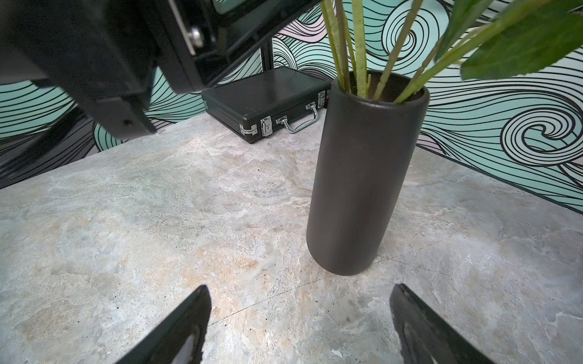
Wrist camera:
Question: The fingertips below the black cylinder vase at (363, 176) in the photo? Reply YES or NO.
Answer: YES

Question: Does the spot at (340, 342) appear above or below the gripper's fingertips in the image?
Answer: below

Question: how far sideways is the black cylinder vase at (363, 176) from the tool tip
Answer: 2.1 inches right

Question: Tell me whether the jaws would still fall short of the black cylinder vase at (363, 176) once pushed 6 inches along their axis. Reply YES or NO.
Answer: NO

